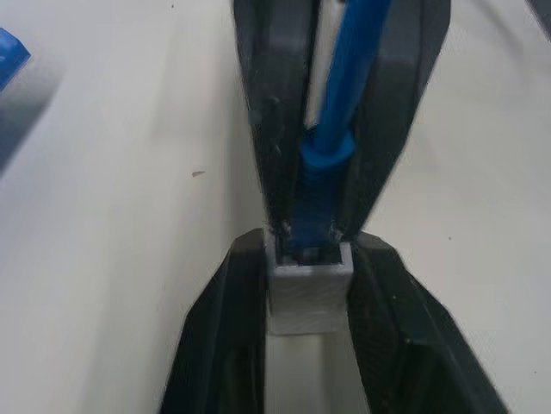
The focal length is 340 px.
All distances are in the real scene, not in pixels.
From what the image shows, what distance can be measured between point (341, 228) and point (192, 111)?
99 millimetres

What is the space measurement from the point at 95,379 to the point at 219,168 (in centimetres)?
7.7

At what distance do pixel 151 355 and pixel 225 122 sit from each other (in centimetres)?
9.0

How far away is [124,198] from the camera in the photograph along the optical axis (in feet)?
0.401

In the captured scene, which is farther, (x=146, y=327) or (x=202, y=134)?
(x=202, y=134)

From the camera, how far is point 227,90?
15.0 cm

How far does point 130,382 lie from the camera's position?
9.1 cm

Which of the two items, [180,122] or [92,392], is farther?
[180,122]

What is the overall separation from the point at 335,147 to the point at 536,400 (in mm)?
85

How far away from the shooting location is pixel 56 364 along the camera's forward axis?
3.72 inches

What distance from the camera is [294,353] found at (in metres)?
0.092

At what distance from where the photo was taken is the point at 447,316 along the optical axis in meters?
0.063

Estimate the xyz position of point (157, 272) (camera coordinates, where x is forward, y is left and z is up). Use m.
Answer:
(0.107, 0.037, -0.020)

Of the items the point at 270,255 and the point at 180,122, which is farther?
the point at 180,122

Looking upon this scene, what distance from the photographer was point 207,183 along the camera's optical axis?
0.125 metres

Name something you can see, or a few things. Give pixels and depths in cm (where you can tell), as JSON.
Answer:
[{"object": "blue cable", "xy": [344, 78]}, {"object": "white coupler", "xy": [310, 294], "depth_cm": 8.3}]

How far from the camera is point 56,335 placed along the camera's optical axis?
3.87 inches

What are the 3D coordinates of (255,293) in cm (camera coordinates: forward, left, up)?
(6.7, 0.4, -1.7)
